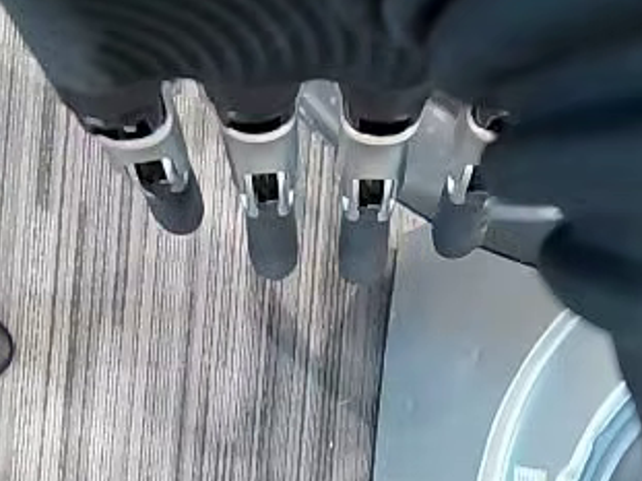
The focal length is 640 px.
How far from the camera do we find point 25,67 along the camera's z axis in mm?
537

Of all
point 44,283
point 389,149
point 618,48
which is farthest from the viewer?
point 44,283

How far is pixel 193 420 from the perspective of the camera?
0.536 meters

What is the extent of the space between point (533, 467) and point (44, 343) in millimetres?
381

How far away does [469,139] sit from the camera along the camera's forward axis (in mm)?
133

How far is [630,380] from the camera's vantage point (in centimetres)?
6.3

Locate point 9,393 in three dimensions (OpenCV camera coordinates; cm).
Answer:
(-24.4, 12.0, 49.7)

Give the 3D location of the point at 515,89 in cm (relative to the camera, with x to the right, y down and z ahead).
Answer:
(1.7, -1.3, 6.0)

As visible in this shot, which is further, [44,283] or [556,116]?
[44,283]

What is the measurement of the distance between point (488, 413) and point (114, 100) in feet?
1.261

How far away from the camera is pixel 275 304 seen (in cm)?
57.4

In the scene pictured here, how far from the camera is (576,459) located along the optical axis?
0.379 meters

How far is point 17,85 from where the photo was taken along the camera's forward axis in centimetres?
53.4

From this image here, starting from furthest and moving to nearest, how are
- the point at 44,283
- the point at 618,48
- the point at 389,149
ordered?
the point at 44,283
the point at 389,149
the point at 618,48

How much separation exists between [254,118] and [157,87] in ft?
0.073

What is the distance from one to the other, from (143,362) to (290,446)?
0.150 m

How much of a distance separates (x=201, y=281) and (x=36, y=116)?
6.92 inches

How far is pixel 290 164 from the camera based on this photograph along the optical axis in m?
0.147

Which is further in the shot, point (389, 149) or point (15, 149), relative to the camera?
point (15, 149)

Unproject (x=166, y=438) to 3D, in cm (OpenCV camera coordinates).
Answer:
(-13.2, 16.7, 52.7)

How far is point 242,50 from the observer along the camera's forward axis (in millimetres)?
83

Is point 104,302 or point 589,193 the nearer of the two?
point 589,193

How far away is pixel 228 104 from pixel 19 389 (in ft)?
1.539
